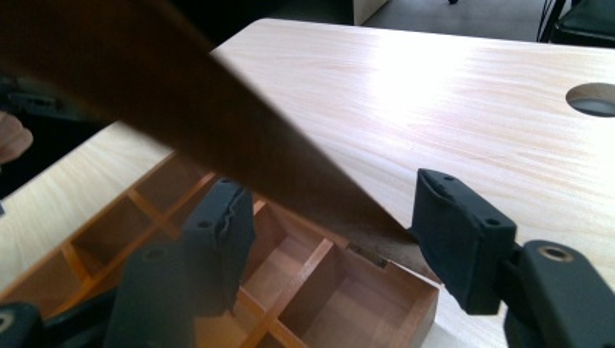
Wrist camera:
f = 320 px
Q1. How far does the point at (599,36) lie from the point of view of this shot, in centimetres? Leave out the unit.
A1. 69.6

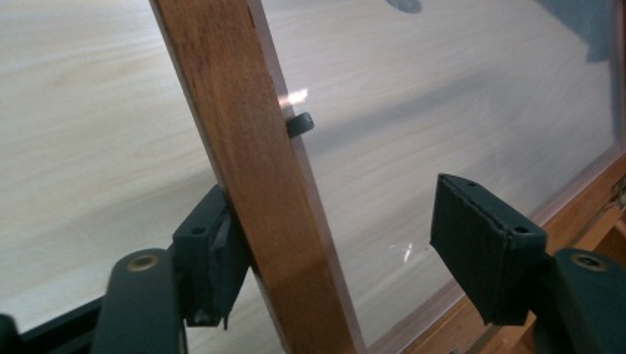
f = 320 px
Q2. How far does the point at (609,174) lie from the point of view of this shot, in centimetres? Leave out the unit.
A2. 20.0

